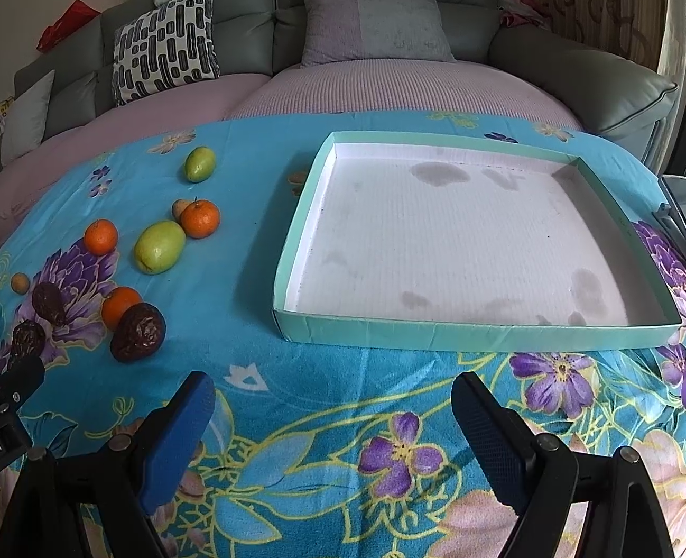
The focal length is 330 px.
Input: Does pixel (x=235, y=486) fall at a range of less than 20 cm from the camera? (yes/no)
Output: yes
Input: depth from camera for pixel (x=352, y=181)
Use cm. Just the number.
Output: 29.3
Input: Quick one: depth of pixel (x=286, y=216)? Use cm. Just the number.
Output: 26.9
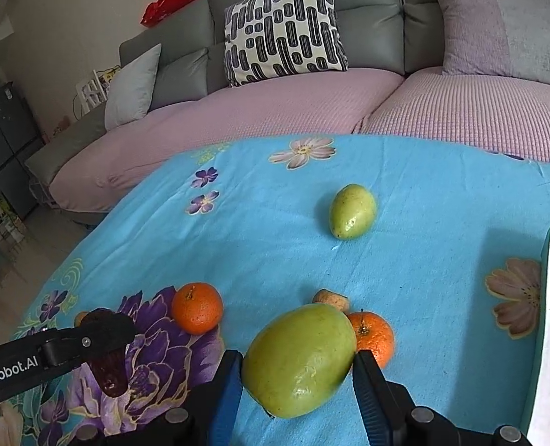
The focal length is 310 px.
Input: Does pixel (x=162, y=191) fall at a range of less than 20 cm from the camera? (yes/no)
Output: no
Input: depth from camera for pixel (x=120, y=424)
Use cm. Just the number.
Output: 16.2
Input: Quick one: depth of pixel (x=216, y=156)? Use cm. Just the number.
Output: 44.6
